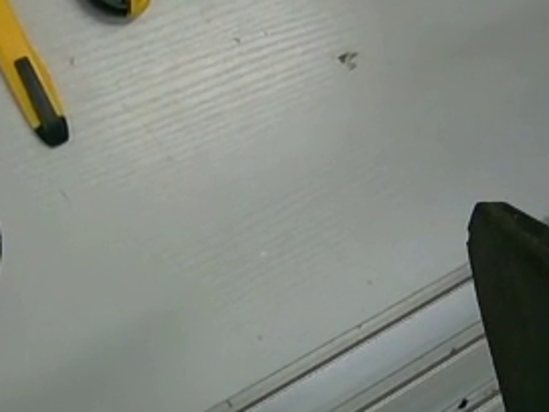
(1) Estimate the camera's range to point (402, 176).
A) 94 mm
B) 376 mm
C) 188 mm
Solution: B
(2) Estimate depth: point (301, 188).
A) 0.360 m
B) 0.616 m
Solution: A
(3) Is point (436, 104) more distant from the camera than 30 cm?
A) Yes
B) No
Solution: A
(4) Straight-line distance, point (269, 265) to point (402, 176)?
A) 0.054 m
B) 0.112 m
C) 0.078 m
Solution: C
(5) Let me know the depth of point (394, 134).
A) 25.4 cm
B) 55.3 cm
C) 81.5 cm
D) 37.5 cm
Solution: D
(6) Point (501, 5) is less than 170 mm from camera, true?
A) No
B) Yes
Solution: A
